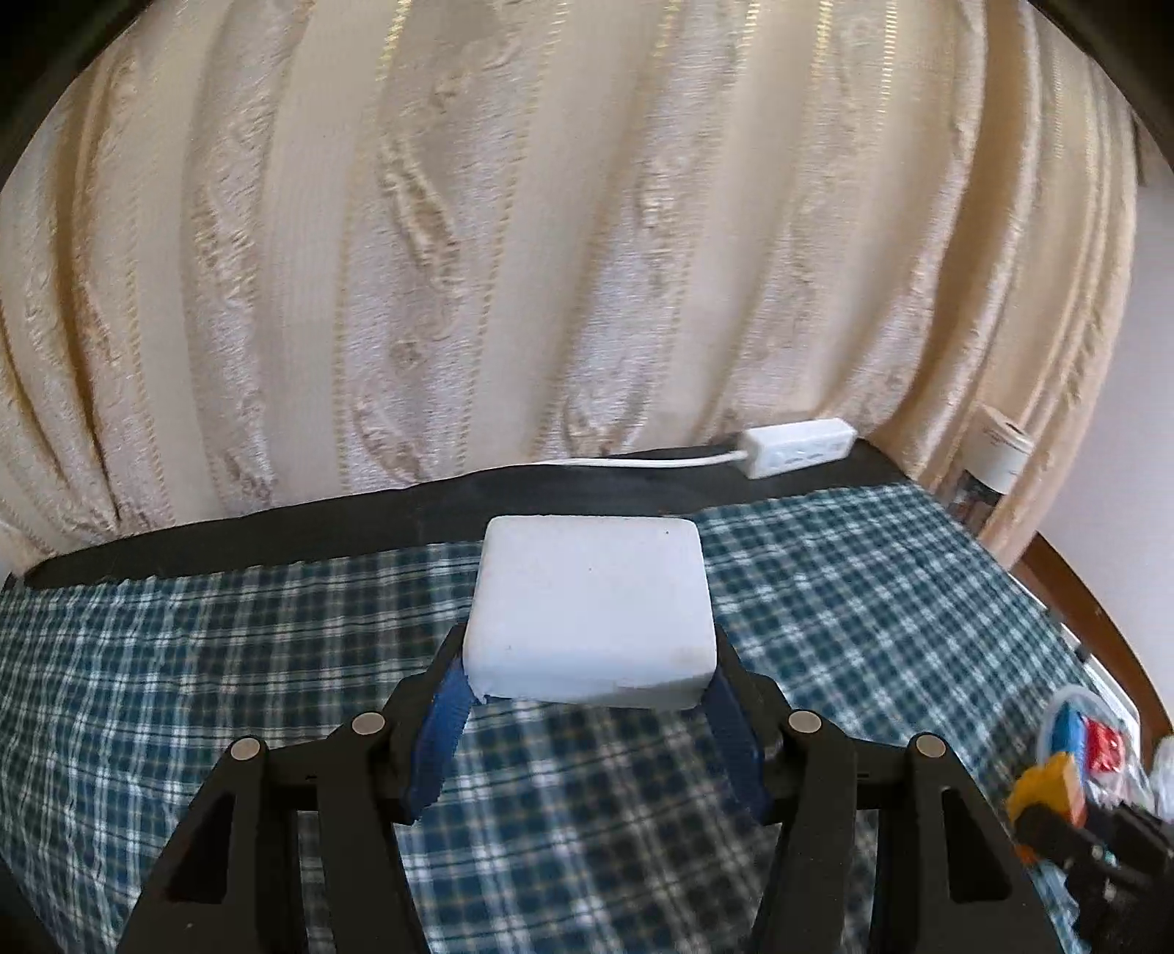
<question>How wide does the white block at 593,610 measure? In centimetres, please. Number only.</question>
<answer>6</answer>
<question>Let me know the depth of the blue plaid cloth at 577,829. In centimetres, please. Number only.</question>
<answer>18</answer>
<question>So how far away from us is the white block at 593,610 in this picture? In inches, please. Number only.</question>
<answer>4</answer>
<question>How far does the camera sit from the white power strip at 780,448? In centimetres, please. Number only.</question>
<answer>43</answer>
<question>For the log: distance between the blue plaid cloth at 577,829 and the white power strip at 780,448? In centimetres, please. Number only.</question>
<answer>39</answer>
